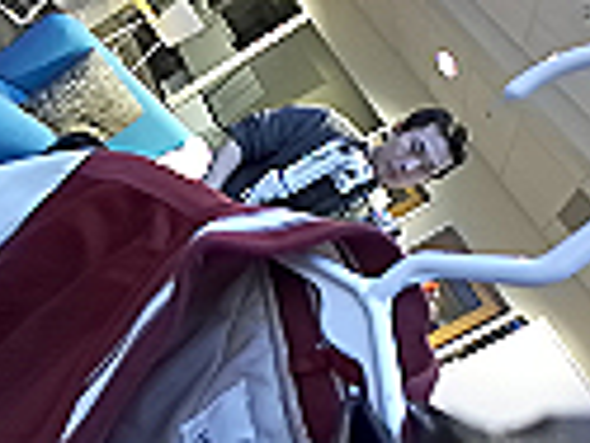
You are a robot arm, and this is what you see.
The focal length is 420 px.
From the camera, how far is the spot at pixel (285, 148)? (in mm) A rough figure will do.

1149 millimeters

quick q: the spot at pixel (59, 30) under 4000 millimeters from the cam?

yes

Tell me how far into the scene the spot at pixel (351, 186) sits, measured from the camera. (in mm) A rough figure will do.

976 millimeters

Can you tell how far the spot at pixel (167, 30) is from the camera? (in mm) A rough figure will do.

3572 millimeters

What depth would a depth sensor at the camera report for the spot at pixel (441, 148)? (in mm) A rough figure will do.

1095 millimeters

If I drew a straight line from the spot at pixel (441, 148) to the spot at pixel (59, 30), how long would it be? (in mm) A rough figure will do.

1433 millimeters

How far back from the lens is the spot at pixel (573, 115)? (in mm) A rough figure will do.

2386 millimeters

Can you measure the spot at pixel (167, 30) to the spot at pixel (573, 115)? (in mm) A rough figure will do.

3060 millimeters

